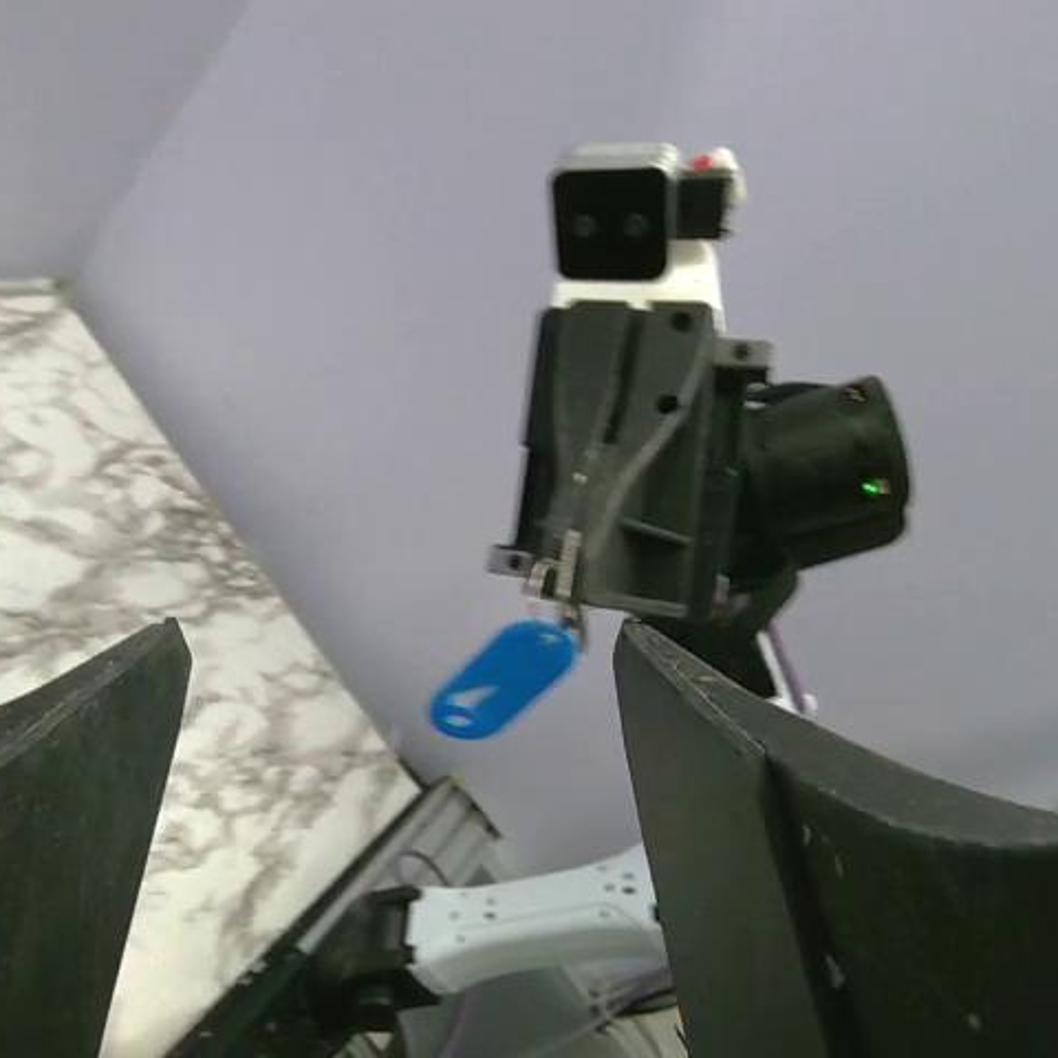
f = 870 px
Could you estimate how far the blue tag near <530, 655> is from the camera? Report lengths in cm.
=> 21.0 cm
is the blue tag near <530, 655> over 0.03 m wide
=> No
